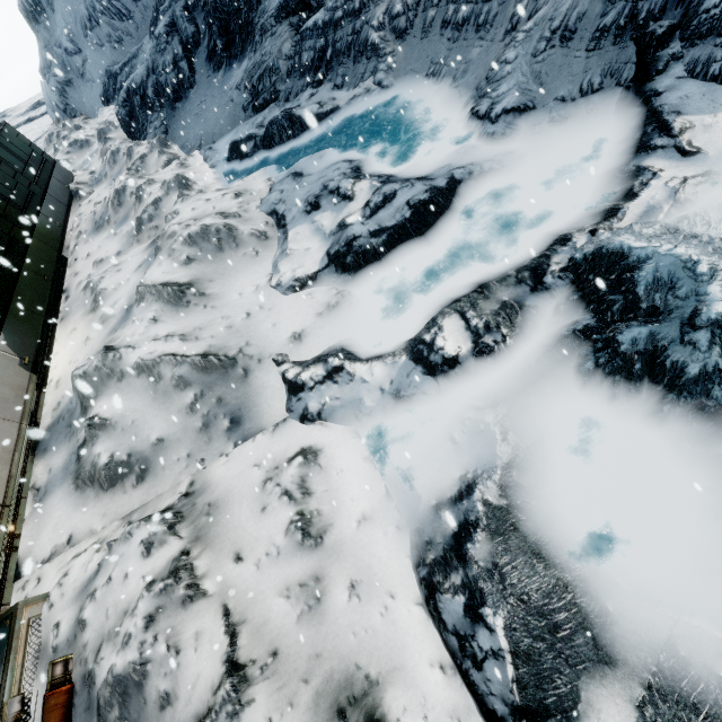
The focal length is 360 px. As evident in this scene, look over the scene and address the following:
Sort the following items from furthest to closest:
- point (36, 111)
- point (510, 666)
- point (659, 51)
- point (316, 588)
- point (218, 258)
point (36, 111) → point (218, 258) → point (659, 51) → point (316, 588) → point (510, 666)

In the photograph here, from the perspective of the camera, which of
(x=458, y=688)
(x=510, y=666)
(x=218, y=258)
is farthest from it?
(x=218, y=258)

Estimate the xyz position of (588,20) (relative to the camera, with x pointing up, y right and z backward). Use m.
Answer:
(5.57, 3.72, -5.91)

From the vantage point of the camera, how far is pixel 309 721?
3.20 metres

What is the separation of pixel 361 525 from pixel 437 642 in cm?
134

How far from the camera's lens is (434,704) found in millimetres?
3273

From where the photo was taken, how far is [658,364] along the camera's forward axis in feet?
11.9

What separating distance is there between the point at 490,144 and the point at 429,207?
178cm

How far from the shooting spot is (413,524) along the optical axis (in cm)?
422

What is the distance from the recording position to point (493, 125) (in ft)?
21.2

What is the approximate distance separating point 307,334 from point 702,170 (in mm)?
5796

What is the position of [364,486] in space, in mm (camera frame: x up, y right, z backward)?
(-1620, 51, -4648)

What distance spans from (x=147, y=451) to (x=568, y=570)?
6.01 meters

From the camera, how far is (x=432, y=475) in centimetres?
440

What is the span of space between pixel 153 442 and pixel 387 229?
5318 mm

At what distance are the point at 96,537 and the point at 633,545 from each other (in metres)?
7.07

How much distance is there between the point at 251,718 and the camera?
3266 millimetres

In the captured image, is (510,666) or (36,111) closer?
(510,666)

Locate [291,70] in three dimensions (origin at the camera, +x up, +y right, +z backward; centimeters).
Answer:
(916, -219, -1138)

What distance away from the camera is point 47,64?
26609 millimetres

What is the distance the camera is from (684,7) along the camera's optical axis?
5070 millimetres

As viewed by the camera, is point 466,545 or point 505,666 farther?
point 466,545
